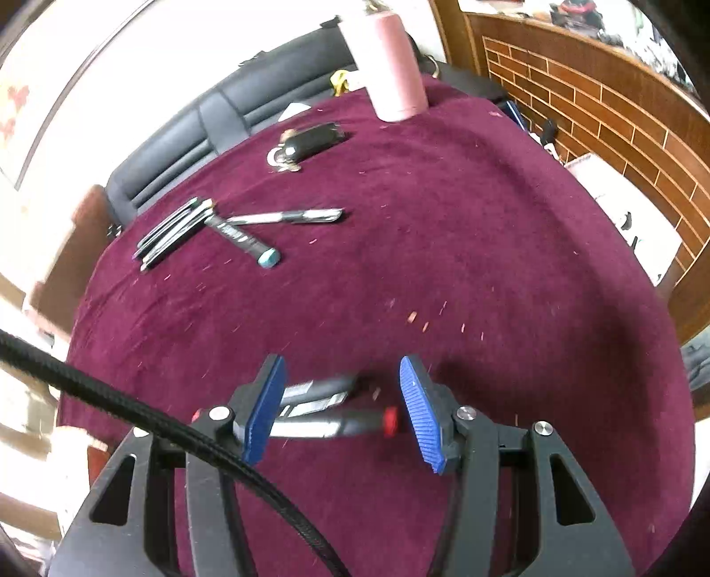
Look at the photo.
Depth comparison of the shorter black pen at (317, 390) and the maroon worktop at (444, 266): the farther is the maroon worktop.
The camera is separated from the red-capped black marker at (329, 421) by 137 mm.
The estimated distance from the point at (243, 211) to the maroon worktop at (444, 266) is 239 mm.
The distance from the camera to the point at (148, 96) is 915 mm.
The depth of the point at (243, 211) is 302 mm.
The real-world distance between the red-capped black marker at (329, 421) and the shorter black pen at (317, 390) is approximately 21 mm.
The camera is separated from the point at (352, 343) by 175 mm.
